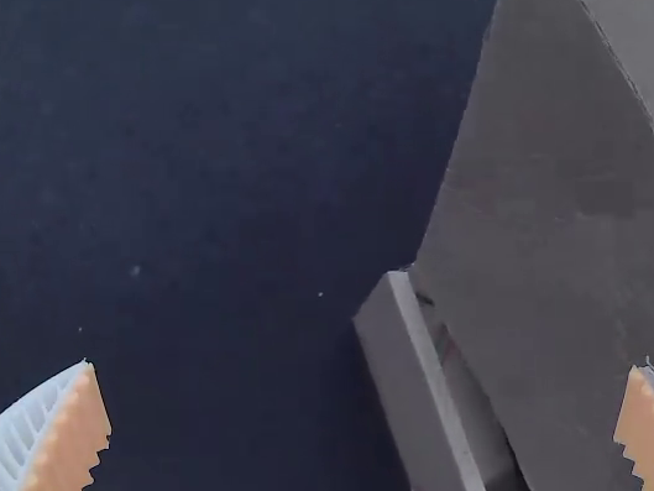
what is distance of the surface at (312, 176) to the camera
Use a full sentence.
From the lens, the surface at (312, 176) is about 308 mm away.
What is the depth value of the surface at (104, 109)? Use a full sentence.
From where the picture was taken, the surface at (104, 109) is about 310 mm away.
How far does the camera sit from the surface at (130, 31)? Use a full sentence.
The distance from the camera to the surface at (130, 31) is 325 mm.
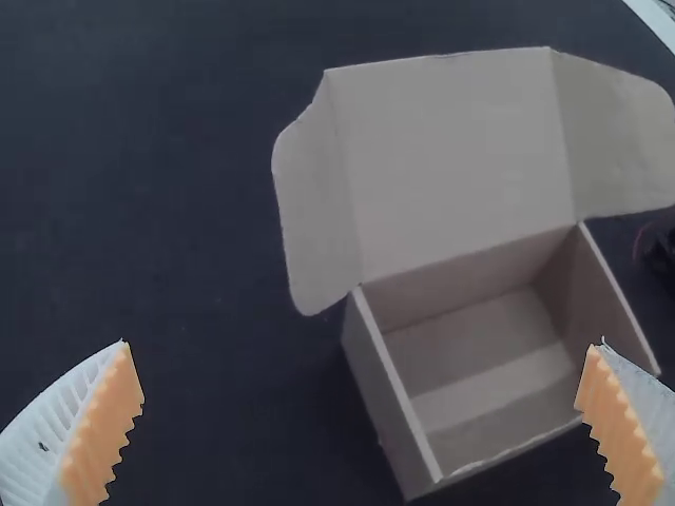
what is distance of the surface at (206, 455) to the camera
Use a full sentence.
From the lens, the surface at (206, 455) is about 367 mm away.
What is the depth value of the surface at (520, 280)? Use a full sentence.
From where the picture was taken, the surface at (520, 280) is about 443 mm away.
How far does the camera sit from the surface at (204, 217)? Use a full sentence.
The distance from the camera to the surface at (204, 217) is 466 mm.
